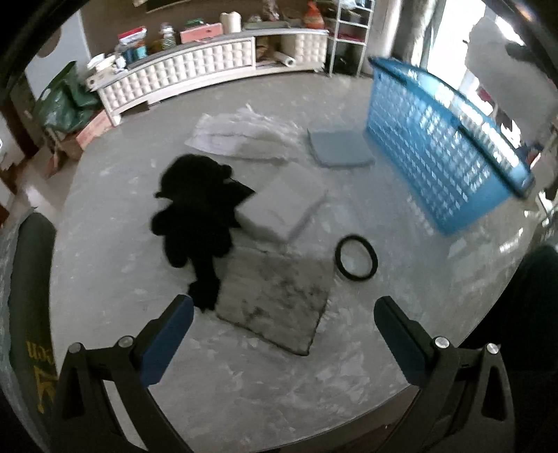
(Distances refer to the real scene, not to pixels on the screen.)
Find the distance between the spot at x=248, y=236 and the spot at x=242, y=144. Tell me briefly. -> Somewhere around 5.2 inches.
Can you tell how far the spot at x=242, y=144 is from the camera? Answer in a sentence. -> Its depth is about 10.4 inches.
Estimate the distance between the camera and the spot at x=393, y=120. Answer in a sentence. -> I'd estimate 9.1 inches.
Need the camera-distance difference: the spot at x=156, y=71 minus the spot at x=234, y=150. Answer in a sentence. -> It's 26.0 inches deeper.
In this picture, how far from the camera is the spot at x=447, y=147? Answer in a sentence. -> It's roughly 6.3 inches from the lens.
need distance the spot at x=234, y=150 to the spot at x=156, y=71
Tell me briefly. -> ~55.3 inches
What's the length of the vector from the spot at x=447, y=147 to the spot at x=245, y=228? Answer in a sentence. -> They're about 9.2 inches apart.
Tell me the distance from the viewpoint to the spot at x=245, y=228. Tell me briefly. -> Somewhere near 8.3 inches.
